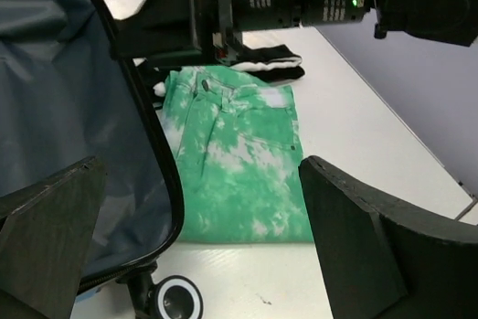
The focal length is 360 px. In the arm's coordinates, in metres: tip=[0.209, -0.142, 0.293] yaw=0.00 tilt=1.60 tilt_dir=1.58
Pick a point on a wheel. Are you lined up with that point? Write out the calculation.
Wheel: pixel (175, 303)
Where the gripper would land if lowered vertically: (108, 317)
Gap right in the picture ≈ 0.057 m
Gap up in the picture ≈ 0.008 m
Picture right, in the arm's axes = (cos(yaw), sin(yaw)) = (cos(0.00), sin(0.00)) = (1.000, 0.000)
Picture up, in the arm's axes = (-sin(yaw), cos(yaw)) = (0.000, 1.000)
Move = gap right × picture right + gap up × picture up = 0.057 × (1.000, 0.000) + 0.008 × (0.000, 1.000) = (0.057, 0.008) m
New position = tip + move = (0.209, -0.142) + (0.057, 0.008) = (0.266, -0.134) m
Length of the move = √(0.057² + 0.008²) = 0.058 m
Lined up (within 0.02 m)? 0.058 ≥ 0.02, so no
